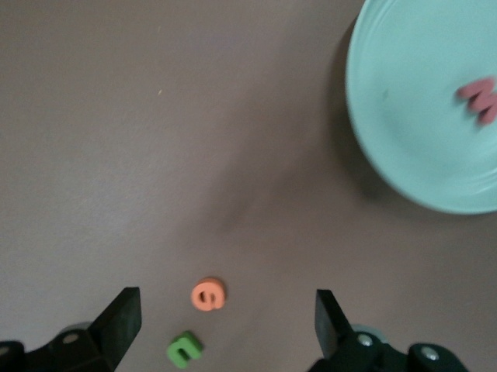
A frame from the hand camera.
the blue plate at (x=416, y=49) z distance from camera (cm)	22.0
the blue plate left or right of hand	right
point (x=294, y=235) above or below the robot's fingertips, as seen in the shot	above
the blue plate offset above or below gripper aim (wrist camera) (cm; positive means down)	-15.4
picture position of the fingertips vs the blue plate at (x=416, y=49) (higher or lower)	lower
